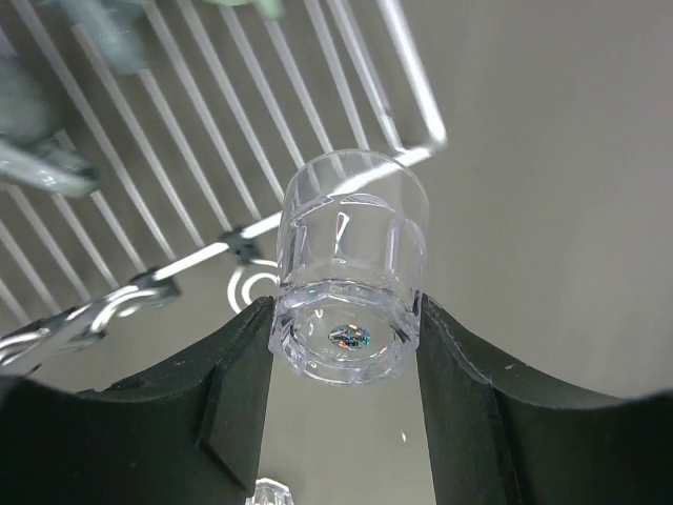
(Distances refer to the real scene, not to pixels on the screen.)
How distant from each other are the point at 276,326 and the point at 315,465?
0.341 m

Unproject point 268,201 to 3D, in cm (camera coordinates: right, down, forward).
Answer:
(-6.2, -4.4, 34.9)

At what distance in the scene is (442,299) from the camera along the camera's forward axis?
39.3cm

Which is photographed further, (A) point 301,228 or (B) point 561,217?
(B) point 561,217

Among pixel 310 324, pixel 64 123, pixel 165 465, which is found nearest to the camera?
pixel 165 465

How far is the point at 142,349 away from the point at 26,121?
207 mm

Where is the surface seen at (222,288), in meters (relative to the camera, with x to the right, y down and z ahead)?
(-0.105, 0.031, 0.362)

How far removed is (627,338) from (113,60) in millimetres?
521

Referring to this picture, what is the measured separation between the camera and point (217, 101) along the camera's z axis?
32.4 cm

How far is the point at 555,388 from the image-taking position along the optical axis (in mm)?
69

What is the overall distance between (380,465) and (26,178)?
0.394 metres

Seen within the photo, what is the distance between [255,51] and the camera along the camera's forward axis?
32.0 centimetres

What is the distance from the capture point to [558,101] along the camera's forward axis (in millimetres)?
367

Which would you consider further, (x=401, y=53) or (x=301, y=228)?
(x=401, y=53)

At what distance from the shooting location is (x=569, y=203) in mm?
390

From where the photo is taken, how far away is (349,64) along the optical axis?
1.092 feet

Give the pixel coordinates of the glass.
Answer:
[350, 263]

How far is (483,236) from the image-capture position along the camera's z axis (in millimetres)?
385
